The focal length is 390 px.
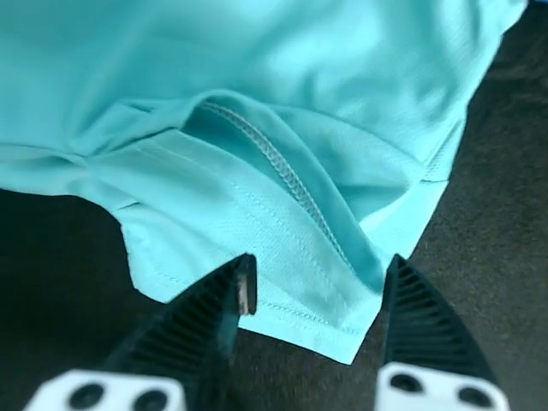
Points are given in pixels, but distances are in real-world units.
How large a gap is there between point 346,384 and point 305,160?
0.130m

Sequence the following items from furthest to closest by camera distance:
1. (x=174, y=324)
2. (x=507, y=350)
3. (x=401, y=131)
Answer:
(x=507, y=350)
(x=401, y=131)
(x=174, y=324)

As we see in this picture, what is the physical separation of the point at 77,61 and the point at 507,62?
0.170 m

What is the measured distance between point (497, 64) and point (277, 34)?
9.0 centimetres

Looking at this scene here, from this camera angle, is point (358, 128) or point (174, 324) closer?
point (174, 324)

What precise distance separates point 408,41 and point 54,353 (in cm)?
22.3

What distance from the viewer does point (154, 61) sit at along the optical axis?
150 millimetres

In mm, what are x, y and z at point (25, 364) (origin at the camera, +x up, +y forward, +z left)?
(-84, 203, 137)

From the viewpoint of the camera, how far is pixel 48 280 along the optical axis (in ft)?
0.618

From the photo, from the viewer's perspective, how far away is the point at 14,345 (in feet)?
0.655

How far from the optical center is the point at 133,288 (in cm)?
18.9

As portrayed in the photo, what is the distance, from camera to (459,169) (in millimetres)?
170

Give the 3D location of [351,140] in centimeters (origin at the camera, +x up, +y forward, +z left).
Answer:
(2.4, 14.5, -2.5)

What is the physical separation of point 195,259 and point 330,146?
7.1 cm

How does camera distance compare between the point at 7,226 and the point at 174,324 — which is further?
the point at 7,226

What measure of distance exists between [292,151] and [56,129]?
0.088 meters

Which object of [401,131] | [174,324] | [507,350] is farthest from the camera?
[507,350]

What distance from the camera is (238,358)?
201mm

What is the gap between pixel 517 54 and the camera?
0.513 feet

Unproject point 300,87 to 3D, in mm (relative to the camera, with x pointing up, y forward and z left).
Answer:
(46, 152, -6)

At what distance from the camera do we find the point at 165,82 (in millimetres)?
152

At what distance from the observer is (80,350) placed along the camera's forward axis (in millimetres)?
200

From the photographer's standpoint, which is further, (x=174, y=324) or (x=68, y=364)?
(x=68, y=364)
